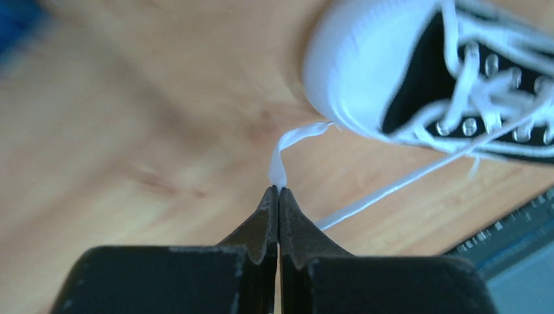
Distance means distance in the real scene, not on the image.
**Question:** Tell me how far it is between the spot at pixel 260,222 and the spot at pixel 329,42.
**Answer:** That's roughly 108 mm.

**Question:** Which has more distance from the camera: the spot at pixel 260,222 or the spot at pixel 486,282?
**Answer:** The spot at pixel 486,282.

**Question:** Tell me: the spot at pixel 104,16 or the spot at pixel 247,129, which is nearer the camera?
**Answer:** The spot at pixel 104,16 is nearer.

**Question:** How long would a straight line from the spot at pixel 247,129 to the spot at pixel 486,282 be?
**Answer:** My estimate is 431 mm.

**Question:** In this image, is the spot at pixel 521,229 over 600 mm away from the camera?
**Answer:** No

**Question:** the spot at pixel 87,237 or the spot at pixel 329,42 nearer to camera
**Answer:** Closer: the spot at pixel 329,42

